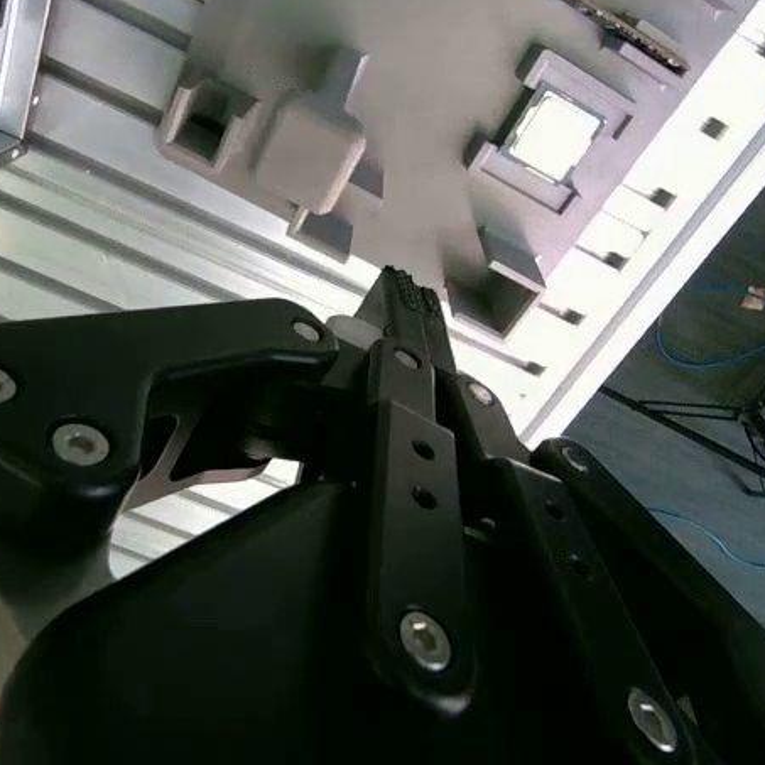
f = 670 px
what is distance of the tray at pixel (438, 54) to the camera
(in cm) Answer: 31.1 centimeters, roughly.
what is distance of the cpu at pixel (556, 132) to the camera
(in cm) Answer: 31.4 centimeters, roughly.
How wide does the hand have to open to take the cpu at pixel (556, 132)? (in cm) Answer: Approximately 3.5 centimeters.
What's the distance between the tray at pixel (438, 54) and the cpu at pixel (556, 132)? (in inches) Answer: Approximately 2.6 inches.
